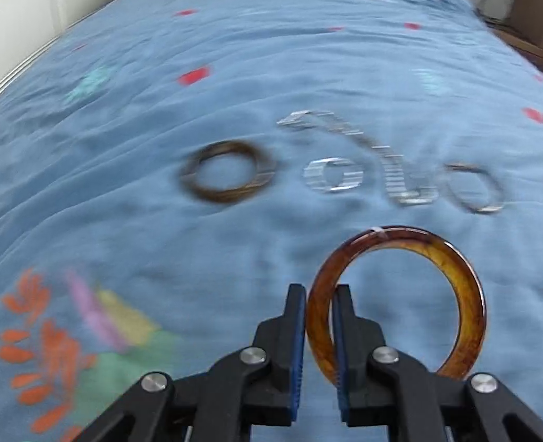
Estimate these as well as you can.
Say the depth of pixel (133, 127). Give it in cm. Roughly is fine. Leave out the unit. 31
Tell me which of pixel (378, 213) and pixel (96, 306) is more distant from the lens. pixel (378, 213)
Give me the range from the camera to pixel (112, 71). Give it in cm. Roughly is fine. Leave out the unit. 42
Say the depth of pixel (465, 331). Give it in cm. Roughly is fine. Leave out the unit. 11
